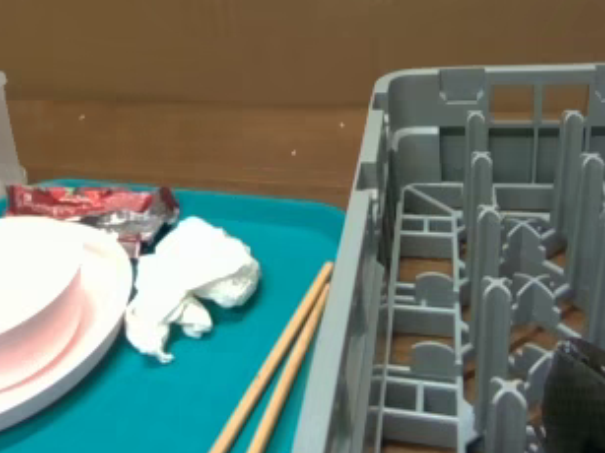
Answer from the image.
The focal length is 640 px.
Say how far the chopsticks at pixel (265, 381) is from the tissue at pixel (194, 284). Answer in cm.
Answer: ~6.7 centimeters
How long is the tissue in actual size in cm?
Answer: ~8.5 centimeters
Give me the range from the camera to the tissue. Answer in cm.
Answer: ~36.3 centimeters
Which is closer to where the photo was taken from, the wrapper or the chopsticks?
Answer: The chopsticks
